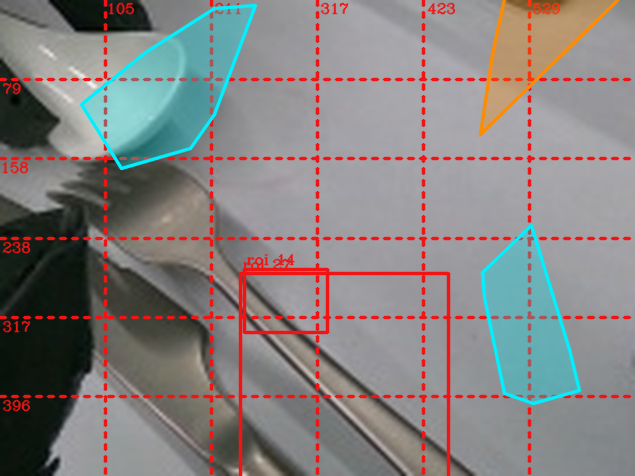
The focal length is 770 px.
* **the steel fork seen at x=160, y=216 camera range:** 18.2 centimeters
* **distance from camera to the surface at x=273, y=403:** 16.1 centimeters
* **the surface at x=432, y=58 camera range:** 22.5 centimeters
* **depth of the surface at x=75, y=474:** 15.5 centimeters
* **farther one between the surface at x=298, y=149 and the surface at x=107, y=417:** the surface at x=298, y=149
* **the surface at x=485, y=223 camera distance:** 18.6 centimeters
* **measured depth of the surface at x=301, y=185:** 19.9 centimeters
